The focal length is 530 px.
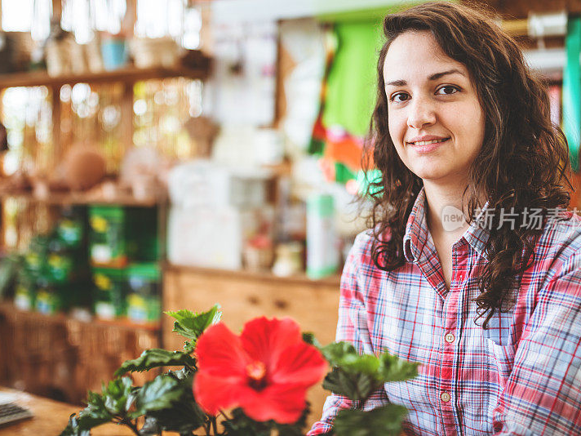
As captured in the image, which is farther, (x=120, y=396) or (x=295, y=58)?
(x=295, y=58)

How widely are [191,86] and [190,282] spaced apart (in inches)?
43.9

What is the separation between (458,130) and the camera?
1.02 meters

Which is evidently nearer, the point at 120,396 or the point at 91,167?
the point at 120,396

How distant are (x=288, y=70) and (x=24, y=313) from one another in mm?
2054

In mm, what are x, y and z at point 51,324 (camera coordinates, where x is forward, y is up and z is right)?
(3404, -681, -1527)

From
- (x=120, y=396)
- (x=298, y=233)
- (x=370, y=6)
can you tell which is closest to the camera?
(x=120, y=396)

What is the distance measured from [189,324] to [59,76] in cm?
280

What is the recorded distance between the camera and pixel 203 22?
9.66 ft

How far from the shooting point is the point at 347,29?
248 centimetres

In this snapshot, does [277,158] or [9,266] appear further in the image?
[9,266]

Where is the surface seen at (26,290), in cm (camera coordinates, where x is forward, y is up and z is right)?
(310, -42, -154)

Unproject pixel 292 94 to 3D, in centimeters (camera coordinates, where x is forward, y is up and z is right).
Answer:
(266, 62, 1)

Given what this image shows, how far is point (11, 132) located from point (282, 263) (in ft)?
8.19

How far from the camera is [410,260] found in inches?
45.6

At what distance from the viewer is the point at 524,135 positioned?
3.57ft

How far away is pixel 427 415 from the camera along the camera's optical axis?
1064mm

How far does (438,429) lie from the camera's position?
41.5 inches

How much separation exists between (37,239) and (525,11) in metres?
2.78

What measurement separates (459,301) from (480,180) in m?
0.24

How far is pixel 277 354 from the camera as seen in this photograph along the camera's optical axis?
58cm

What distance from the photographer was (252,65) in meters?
2.76

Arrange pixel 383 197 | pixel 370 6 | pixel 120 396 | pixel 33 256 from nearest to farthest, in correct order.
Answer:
pixel 120 396 < pixel 383 197 < pixel 370 6 < pixel 33 256
